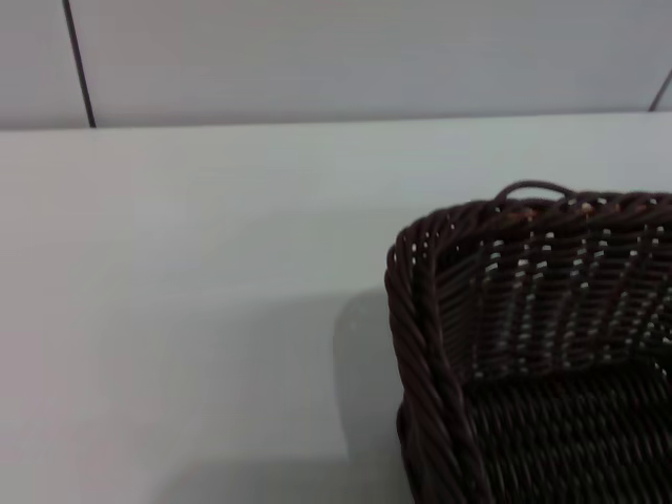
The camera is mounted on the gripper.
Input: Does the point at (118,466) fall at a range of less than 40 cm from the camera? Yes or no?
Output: yes
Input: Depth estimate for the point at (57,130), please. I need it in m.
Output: ~0.479 m
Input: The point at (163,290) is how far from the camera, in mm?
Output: ~386 mm
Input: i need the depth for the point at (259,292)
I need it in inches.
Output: ~15.3 in
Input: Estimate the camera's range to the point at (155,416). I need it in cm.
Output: ~33.1 cm
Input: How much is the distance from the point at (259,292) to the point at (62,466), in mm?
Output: ~141 mm
